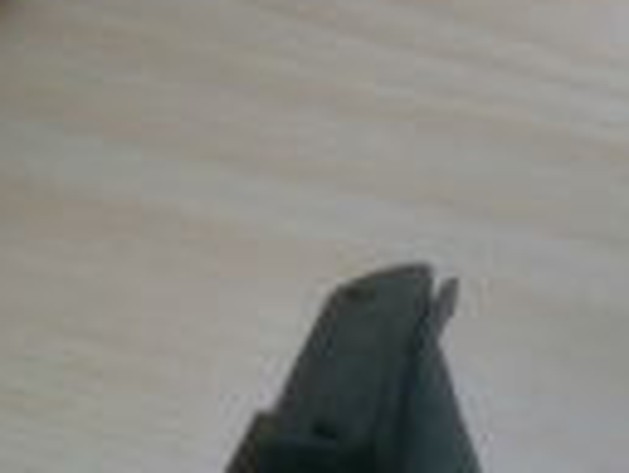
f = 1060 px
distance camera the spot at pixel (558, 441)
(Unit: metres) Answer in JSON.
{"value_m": 0.154}
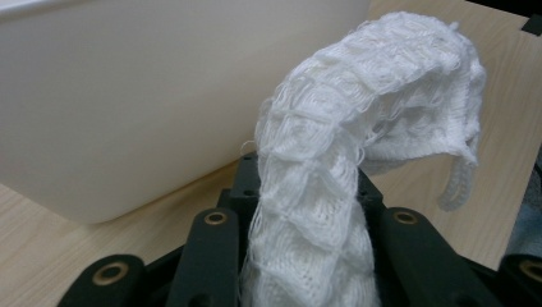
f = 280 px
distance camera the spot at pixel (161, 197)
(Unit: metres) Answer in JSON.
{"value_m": 0.211}
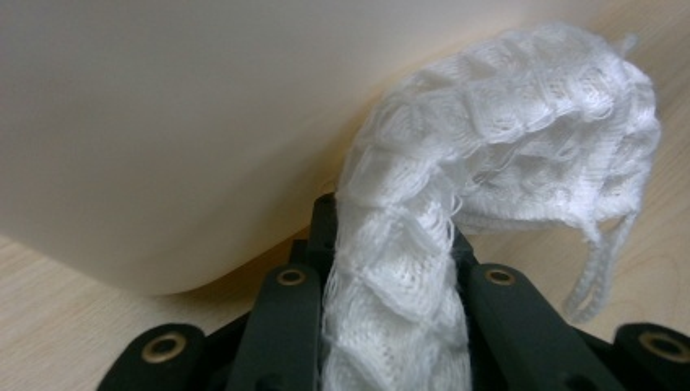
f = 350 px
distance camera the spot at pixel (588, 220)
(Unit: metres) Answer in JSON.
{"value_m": 0.094}
